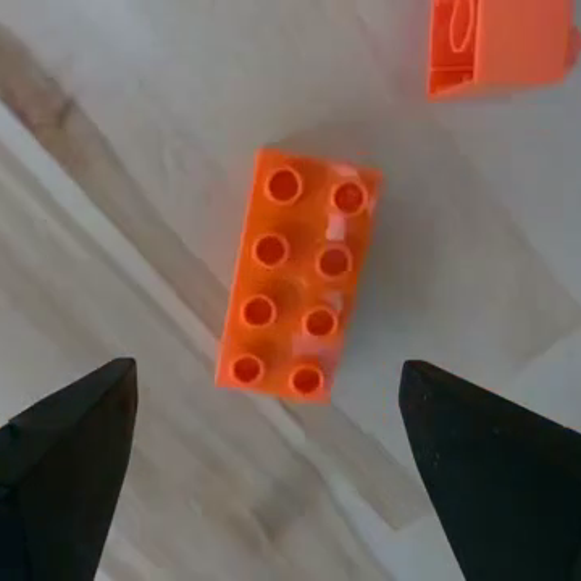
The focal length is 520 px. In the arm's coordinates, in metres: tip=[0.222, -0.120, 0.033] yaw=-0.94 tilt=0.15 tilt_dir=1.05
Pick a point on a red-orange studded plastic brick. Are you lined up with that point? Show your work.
Red-orange studded plastic brick: at (296, 276)
Where the gripper would land: (277, 348)
Offset right in the image: about 0.004 m
Offset up in the image: about 0.018 m
Image right, in the arm's axes = (cos(yaw), sin(yaw)) = (cos(-0.94), sin(-0.94)) = (0.590, -0.808)
Image up, in the arm's axes = (-sin(yaw), cos(yaw)) = (0.808, 0.590)
Move = offset right * image right + offset up * image up = 0.004 * (0.590, -0.808) + 0.018 * (0.808, 0.590) = (0.017, 0.007) m
Goal = tip + move = (0.222, -0.120) + (0.017, 0.007) = (0.239, -0.113) m
Distance to move = sqrt(0.017^2 + 0.007^2) = 0.018 m
Lined up (within 0.02 m)? 0.018 < 0.02, so yes
